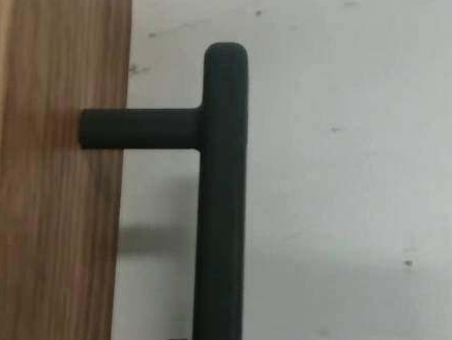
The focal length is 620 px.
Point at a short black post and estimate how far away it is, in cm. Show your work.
Position in the image: (139, 129)
Edge pixels: (139, 109), (139, 148)
Apparent size = 148 - 109 = 39 px
Actual size ≈ 1.2 cm
Depth = focal length * actual size / apparent size = 620 * 1.2 / 39 = 19.1 cm
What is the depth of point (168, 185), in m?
0.269
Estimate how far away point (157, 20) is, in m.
0.287
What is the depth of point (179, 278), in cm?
26.0
